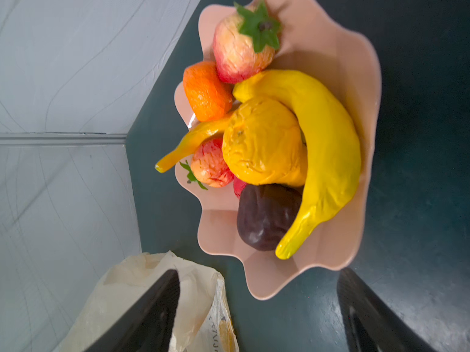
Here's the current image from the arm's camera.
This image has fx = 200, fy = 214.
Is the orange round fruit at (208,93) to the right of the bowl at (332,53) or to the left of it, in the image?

Left

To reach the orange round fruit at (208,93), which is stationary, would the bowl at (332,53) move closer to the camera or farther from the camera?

Farther

